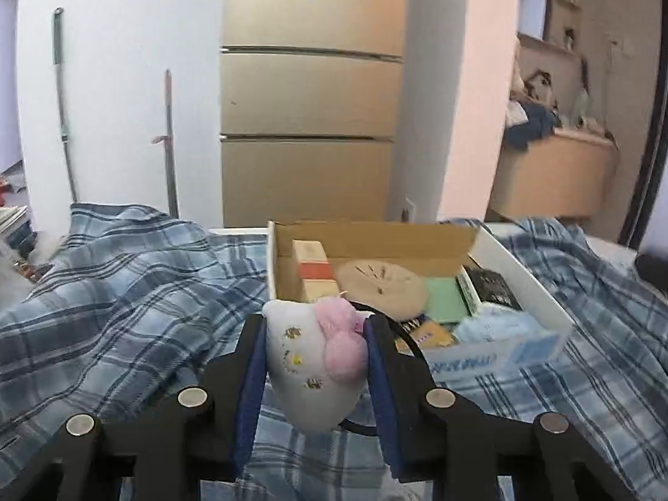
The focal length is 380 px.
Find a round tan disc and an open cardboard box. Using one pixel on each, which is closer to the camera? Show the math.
Round tan disc: pixel (381, 285), depth ≈ 29.9 cm
Open cardboard box: pixel (496, 354), depth ≈ 24.7 cm
Compare the depths: 24.7 < 29.9
Closer: open cardboard box
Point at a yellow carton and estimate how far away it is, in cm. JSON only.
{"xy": [312, 270], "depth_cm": 27.6}
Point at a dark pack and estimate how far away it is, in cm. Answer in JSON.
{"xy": [492, 288], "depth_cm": 32.0}
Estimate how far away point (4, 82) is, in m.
2.344
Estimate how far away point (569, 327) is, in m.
0.255
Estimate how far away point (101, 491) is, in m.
0.051
